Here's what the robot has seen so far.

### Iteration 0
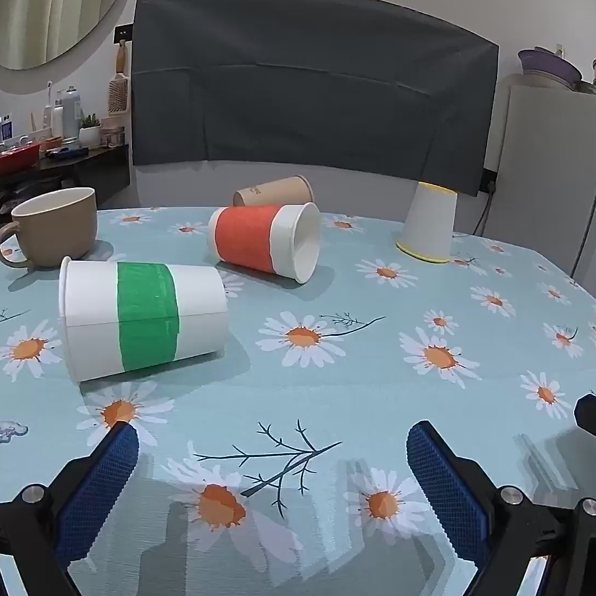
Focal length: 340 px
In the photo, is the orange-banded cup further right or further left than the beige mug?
right
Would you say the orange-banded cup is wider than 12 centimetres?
no

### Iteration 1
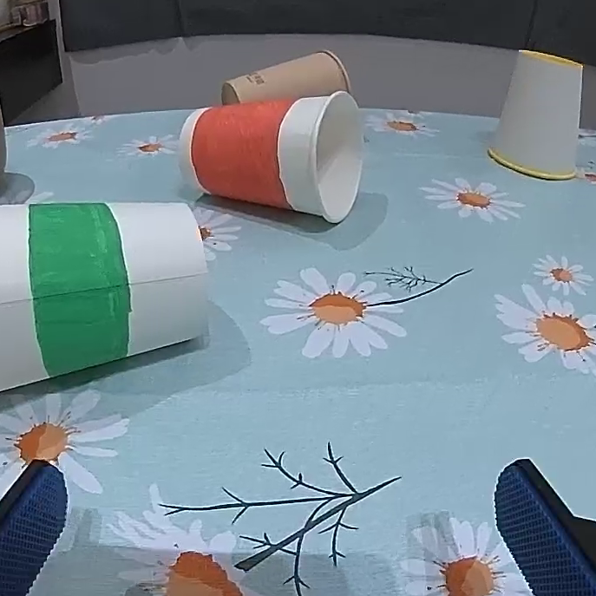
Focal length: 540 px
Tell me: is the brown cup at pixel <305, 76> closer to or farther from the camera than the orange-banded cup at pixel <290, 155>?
farther
